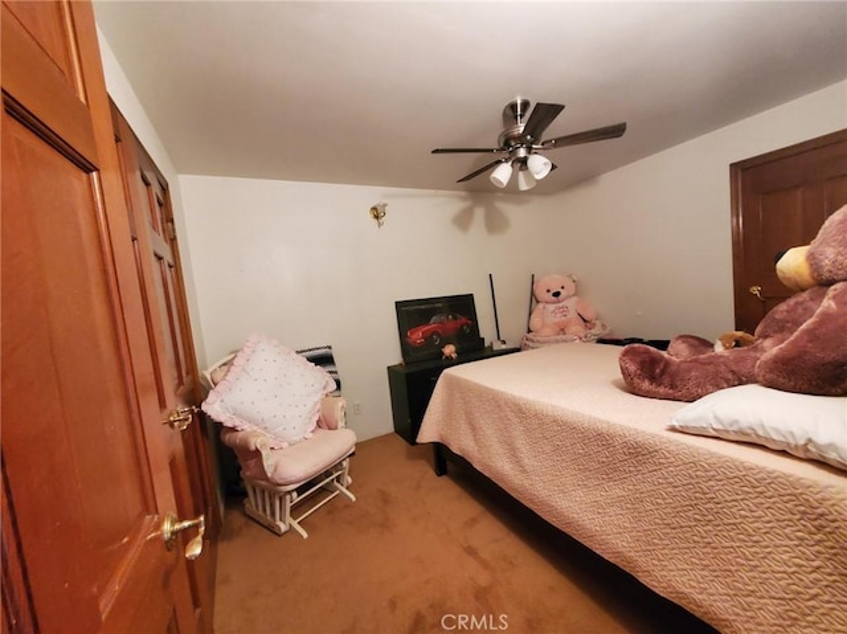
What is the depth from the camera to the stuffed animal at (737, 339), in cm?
171.7
